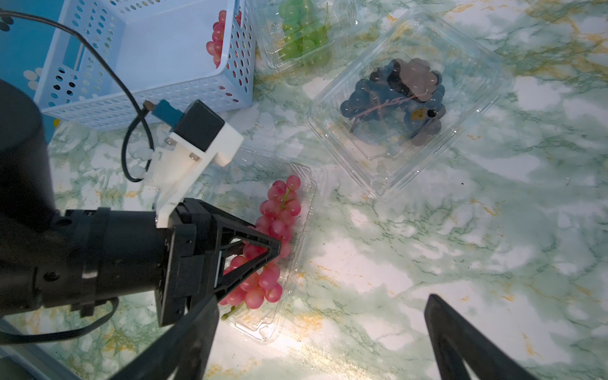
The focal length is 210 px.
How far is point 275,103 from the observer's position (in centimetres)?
32.1

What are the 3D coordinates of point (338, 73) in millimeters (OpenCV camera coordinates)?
(34, -153, 309)

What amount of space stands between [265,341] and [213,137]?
221 millimetres

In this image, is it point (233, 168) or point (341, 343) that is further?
point (233, 168)

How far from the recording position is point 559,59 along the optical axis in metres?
0.249

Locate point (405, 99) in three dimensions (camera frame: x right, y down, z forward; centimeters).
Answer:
(9.9, -9.0, 23.5)

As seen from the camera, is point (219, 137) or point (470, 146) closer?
point (219, 137)

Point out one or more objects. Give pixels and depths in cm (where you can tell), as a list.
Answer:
- clear clamshell (262, 332)
- single pale blue perforated basket (157, 95)
- worktop (493, 230): 22.4 cm

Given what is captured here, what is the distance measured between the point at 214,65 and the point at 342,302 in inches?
15.51

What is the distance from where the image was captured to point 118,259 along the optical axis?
0.459 ft

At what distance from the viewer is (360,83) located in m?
0.233

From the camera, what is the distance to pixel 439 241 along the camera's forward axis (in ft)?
0.763

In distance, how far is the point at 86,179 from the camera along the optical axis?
0.373 m

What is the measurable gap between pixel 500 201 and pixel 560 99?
13.3 cm

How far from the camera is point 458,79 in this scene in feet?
0.883

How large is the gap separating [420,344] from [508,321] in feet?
0.278

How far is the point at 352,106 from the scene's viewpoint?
0.238 metres

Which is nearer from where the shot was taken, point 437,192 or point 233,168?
point 437,192
